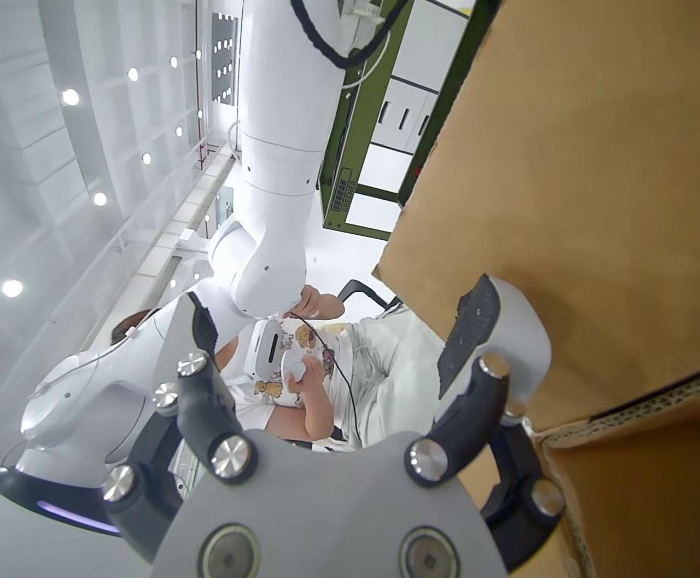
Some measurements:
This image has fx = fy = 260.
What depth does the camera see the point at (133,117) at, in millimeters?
4109 mm
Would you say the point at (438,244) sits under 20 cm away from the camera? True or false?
True
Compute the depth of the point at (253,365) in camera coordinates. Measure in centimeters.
67.6 cm
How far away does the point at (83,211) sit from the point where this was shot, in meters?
3.666 m
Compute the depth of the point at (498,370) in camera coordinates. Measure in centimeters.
7.1 cm
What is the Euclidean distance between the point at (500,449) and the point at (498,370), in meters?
0.026 m
